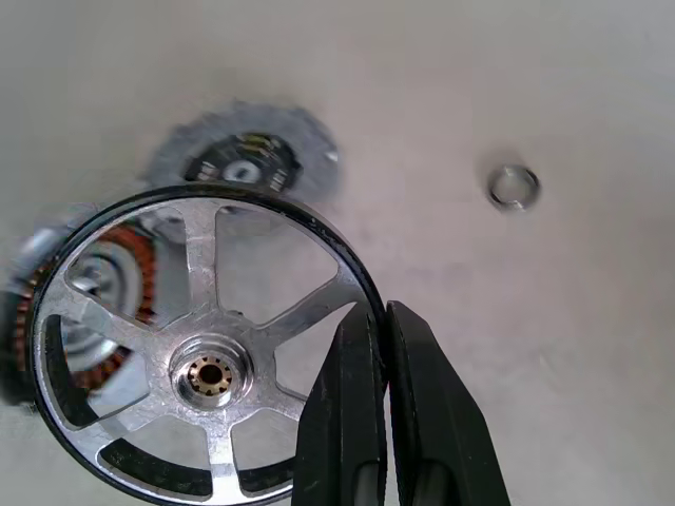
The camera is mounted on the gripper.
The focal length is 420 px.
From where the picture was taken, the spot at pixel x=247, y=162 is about 20 centimetres away.
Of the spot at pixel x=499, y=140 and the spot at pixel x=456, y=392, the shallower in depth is the spot at pixel x=456, y=392.
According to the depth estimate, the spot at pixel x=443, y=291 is 17 centimetres from the camera.
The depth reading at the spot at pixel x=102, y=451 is 10 centimetres.
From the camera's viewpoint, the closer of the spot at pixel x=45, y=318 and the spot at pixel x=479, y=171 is the spot at pixel x=45, y=318.
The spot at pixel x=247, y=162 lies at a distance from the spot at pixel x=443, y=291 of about 11 centimetres.
